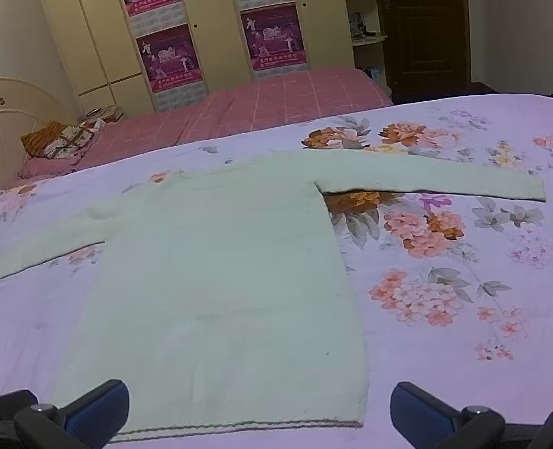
1. The surface at (x=188, y=425) is how far from the camera?
Approximately 1.2 feet
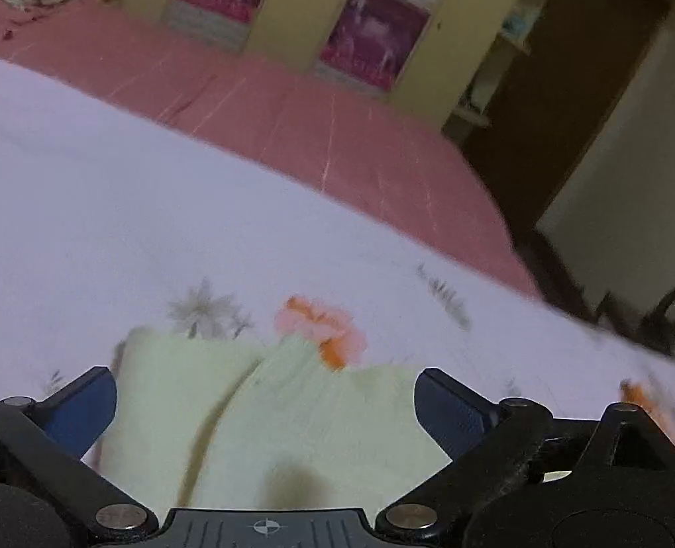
2. The surface at (x=65, y=46) is how far from the camera?
Approximately 3.7 feet
